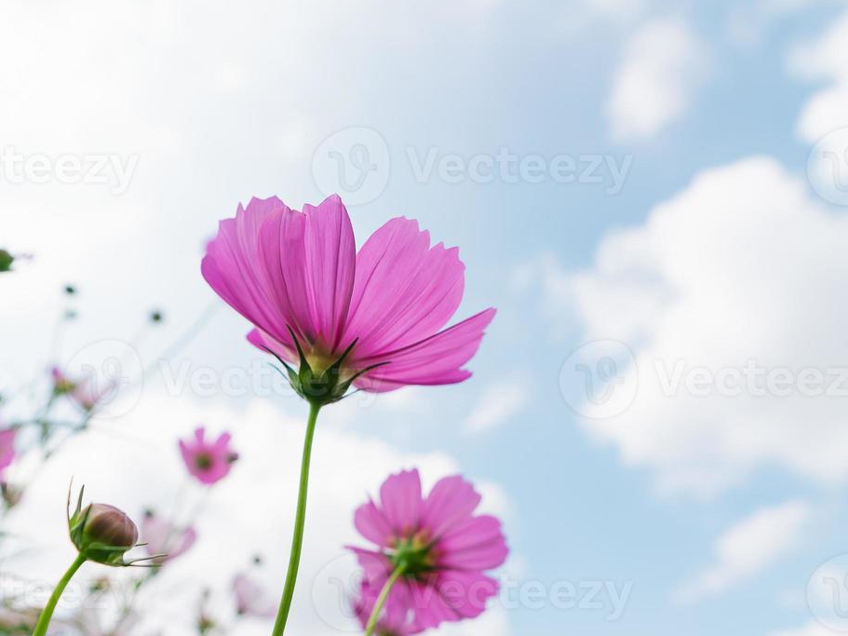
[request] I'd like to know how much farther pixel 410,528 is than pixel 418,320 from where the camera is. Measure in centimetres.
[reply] 7.6 centimetres
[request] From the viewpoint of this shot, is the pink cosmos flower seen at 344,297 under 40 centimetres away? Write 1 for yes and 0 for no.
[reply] 1
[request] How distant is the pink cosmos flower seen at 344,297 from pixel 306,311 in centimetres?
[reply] 1.0 centimetres
